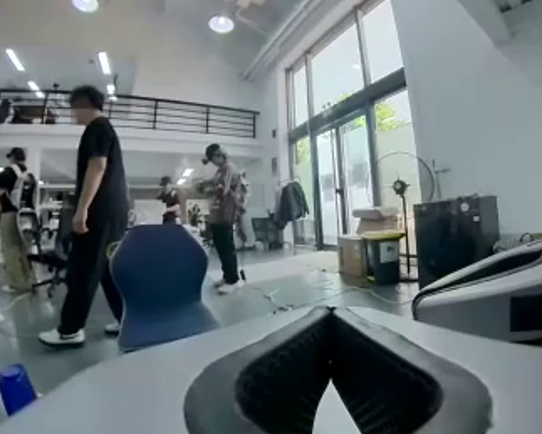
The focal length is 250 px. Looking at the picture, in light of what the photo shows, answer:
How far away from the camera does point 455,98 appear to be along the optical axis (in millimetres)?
1979

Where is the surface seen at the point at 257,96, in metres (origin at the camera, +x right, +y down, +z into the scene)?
(-0.431, -3.064, 6.077)

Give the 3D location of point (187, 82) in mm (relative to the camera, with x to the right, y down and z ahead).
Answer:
(-2076, -3055, 5457)

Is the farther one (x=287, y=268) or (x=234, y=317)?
(x=287, y=268)

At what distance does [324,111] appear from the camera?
4.302m

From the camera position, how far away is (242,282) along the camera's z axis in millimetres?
3068

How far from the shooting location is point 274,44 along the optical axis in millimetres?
4661

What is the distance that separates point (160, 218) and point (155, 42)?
16.216ft

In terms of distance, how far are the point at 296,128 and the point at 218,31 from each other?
2624 mm

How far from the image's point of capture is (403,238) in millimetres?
2581

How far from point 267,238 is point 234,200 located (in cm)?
288.9

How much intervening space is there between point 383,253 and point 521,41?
8.384ft

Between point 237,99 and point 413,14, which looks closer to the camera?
point 413,14

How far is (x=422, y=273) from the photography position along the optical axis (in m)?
1.918

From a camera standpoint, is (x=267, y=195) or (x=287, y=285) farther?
(x=267, y=195)

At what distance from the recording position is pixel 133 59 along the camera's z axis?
4937 mm

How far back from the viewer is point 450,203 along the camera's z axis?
162.2cm

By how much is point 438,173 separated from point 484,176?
0.504 meters

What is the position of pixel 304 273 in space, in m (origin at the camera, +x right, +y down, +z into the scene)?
(0.426, 0.760, 3.320)

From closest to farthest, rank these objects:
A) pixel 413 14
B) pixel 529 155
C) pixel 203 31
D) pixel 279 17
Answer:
pixel 529 155, pixel 413 14, pixel 279 17, pixel 203 31

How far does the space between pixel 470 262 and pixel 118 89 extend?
270.06 inches

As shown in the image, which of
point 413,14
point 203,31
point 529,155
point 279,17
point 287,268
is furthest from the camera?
point 203,31

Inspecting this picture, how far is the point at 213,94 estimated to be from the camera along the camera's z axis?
5.735 meters
